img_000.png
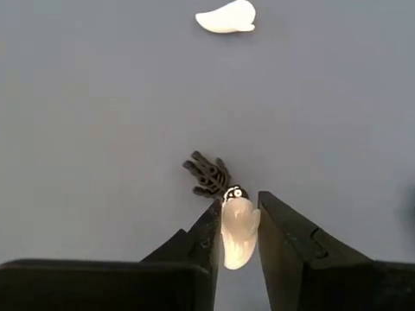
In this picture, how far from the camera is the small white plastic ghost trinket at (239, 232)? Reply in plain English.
It's roughly 9.8 centimetres from the lens.
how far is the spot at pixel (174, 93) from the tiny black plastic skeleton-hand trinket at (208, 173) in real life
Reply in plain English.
My estimate is 4.8 centimetres.
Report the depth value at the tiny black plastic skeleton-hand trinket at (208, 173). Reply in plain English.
About 13.1 centimetres.
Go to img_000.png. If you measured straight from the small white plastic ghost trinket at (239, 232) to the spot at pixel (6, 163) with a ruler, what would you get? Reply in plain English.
I get 12.9 centimetres.
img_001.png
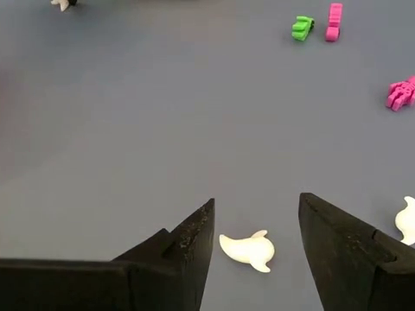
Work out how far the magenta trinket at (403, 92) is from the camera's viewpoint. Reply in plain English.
Roughly 19.6 centimetres.
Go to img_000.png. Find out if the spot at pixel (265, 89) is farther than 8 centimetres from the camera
Yes.
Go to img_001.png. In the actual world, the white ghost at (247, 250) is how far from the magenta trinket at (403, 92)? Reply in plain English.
I'd say 16.4 centimetres.
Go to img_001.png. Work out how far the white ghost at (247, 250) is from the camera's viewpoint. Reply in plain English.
Close to 14.7 centimetres.
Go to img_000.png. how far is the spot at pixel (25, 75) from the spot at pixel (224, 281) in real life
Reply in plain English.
The distance is about 15.3 centimetres.
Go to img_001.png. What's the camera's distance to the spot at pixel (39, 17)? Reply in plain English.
34.0 centimetres from the camera.
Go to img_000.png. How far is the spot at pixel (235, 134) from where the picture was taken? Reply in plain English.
14.2 centimetres, roughly.
